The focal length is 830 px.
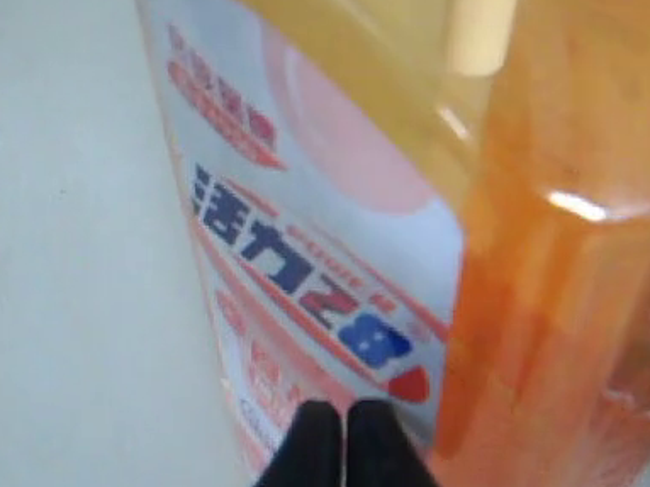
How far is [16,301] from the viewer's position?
29.3cm

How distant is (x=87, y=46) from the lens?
0.386 metres

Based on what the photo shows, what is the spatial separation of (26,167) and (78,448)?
12.9cm

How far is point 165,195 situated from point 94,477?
0.114 metres

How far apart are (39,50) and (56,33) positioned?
0.014 m

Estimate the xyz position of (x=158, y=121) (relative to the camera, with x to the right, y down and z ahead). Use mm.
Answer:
(-69, -51, 352)

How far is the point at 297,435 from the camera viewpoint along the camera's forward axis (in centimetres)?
10.3

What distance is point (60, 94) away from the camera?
1.197 ft

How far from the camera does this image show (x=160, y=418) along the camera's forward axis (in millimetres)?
262

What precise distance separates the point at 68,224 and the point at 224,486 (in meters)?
0.122

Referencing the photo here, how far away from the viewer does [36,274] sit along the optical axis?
0.301 metres

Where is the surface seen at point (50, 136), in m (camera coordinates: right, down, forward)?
(-0.112, -0.044, 0.347)

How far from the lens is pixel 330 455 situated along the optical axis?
0.097 meters

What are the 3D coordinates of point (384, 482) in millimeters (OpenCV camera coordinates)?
(6, 26, 91)

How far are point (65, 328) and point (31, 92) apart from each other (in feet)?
0.423

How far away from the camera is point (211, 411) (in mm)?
263

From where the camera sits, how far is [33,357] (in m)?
0.278
